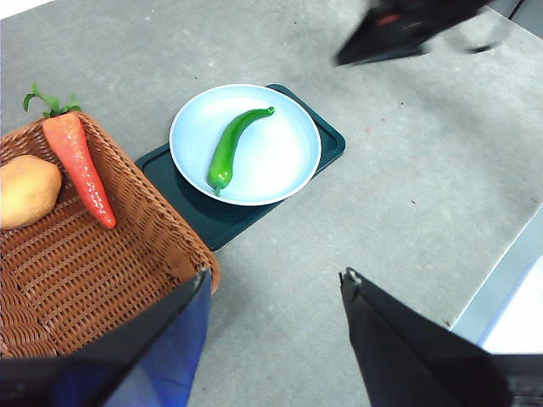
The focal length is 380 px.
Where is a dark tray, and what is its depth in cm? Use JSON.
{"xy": [194, 209], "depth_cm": 48.4}
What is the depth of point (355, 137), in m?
0.58
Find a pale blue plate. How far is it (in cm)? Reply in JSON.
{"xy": [280, 161], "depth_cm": 53.8}
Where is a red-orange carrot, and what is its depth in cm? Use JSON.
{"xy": [81, 166], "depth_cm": 43.2}
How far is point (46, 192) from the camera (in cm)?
41.5
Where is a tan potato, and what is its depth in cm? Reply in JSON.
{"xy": [26, 192], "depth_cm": 40.0}
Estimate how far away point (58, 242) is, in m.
0.43
